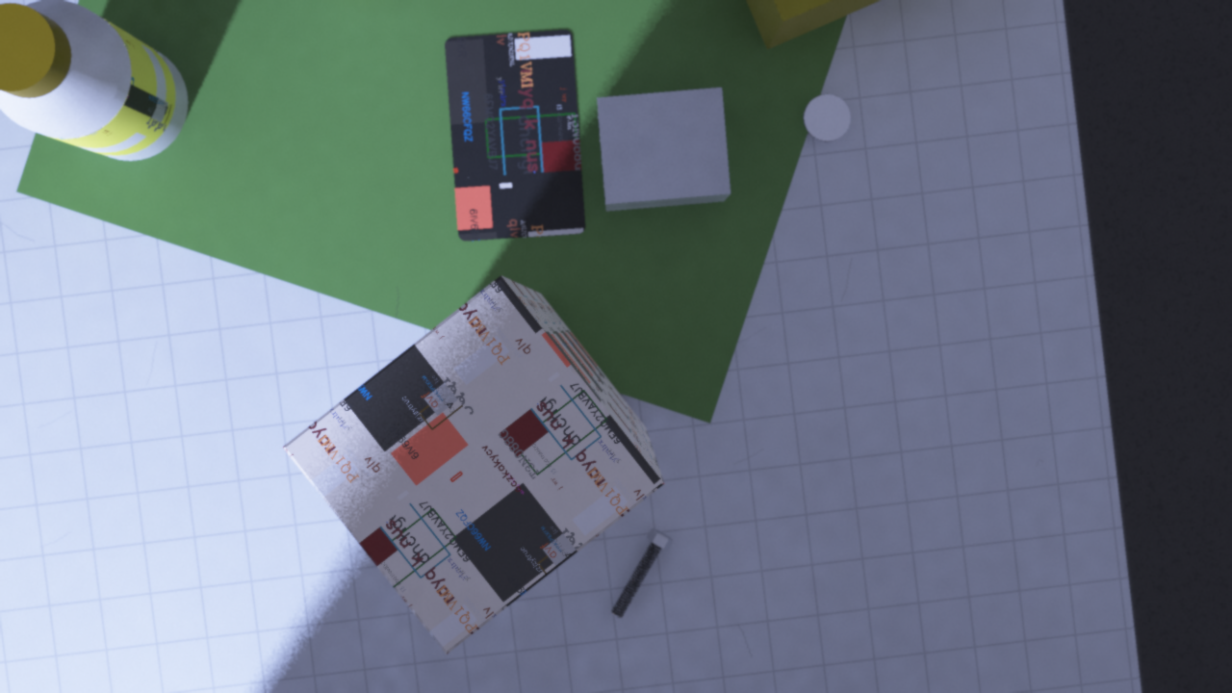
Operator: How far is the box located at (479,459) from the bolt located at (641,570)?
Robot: about 8.0 inches
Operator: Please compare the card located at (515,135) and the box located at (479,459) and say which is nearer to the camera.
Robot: the box
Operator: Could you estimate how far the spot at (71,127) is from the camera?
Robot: about 17.9 inches
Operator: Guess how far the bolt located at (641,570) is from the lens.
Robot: about 20.7 inches
